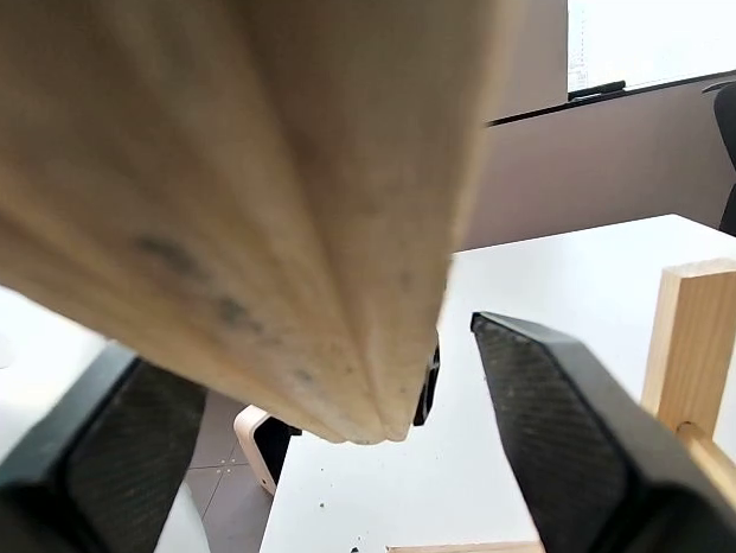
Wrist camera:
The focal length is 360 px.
Out of the spot at pixel (709, 345) and the spot at pixel (503, 348), which is closer in?
The spot at pixel (503, 348)
Out of the spot at pixel (716, 336) and the spot at pixel (300, 510), which is closer in?
The spot at pixel (716, 336)
Out of the spot at pixel (144, 532) and the spot at pixel (691, 373), which is closer in?
The spot at pixel (144, 532)
camera to the spot at pixel (353, 481) distance pls
Use centimeters.
About 37.4 cm
What is the distance between the spot at pixel (353, 481) and the spot at pixel (716, 336), measured point to point (centimeters)?
About 33.0 cm
Q: distance between the spot at pixel (144, 532) and the spot at pixel (503, 348) (centimeters)?
About 8.1 cm
